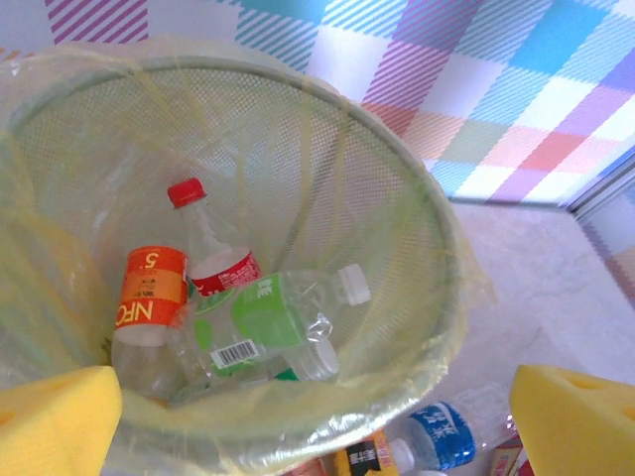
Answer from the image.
Point (372, 232) from the bin at (299, 169), distance? (in centimeters) Use a full sentence. The actual distance between point (372, 232) and the bin at (299, 169) is close to 8.7 centimetres.
Looking at this photo, would you say the bin at (299, 169) is nearer to the camera than point (90, 449)? No.
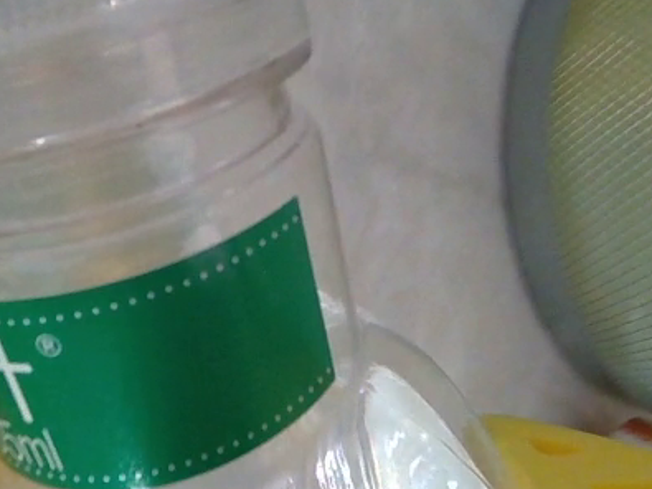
Point (532, 337) from point (387, 208), distance? (in centimeters) Use a full sentence. The actual distance between point (532, 337) and point (387, 208) is close to 8.0 centimetres.
Looking at this photo, would you say point (385, 129) is nearer to the camera than point (532, 337)? Yes.
